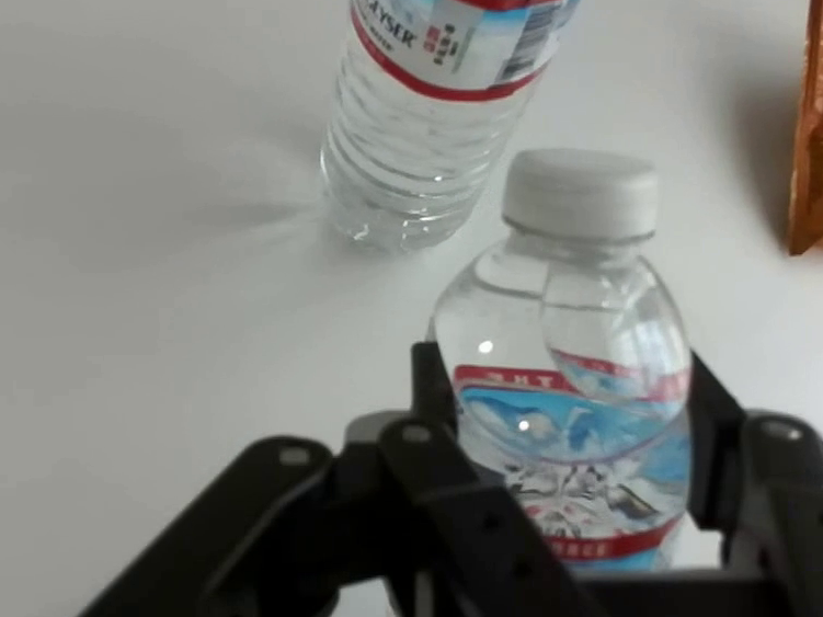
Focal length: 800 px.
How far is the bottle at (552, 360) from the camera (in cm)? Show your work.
Actual size ≈ 4.6 cm
Edges: (444, 360), (690, 360)
Size in pixels = 690 − 444 = 246 px
Depth = focal length × actual size ÷ size in pixels = 800 × 4.6 ÷ 246 = 15.0 cm
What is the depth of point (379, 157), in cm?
26.4
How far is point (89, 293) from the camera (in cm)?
28.7
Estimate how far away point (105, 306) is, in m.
0.29
